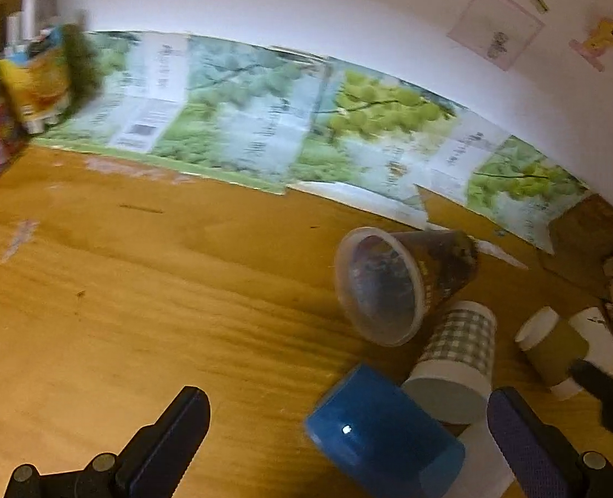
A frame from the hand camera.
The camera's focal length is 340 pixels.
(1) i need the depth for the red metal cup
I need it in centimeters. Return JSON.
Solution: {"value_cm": null}
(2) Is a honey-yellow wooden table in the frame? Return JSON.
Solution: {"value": true}
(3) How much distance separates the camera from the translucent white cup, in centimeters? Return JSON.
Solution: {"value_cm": 17.0}
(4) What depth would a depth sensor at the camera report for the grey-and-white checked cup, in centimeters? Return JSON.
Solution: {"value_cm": 20.8}
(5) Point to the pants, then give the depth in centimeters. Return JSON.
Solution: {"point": null, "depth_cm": null}
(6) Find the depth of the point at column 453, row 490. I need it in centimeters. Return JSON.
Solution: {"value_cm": 17.0}
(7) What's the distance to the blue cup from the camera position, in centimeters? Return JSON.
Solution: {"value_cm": 17.3}
